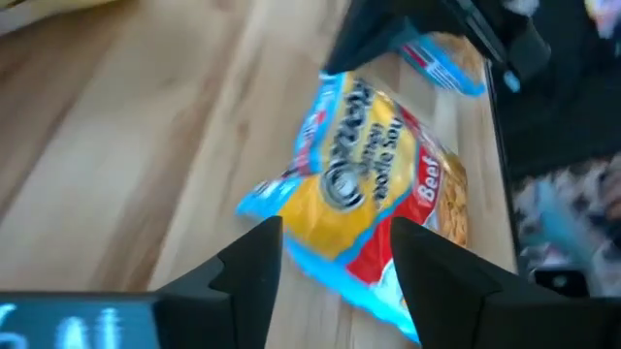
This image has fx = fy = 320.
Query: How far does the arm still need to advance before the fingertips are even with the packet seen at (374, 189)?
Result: 3.2 cm
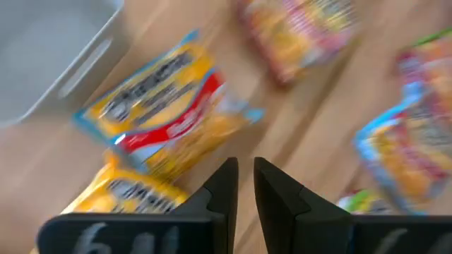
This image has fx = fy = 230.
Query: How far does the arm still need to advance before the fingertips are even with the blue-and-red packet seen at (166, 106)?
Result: 10.8 cm
